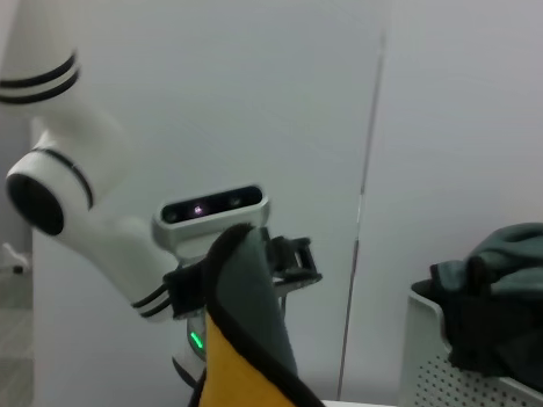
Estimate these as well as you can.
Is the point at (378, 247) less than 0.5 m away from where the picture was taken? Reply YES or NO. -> NO
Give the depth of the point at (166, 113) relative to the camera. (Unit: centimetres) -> 78.5
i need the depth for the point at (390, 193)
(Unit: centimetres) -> 83.4
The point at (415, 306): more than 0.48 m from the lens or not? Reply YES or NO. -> YES
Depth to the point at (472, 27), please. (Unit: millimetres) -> 790
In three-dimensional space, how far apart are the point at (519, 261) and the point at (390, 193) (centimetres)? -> 18.2
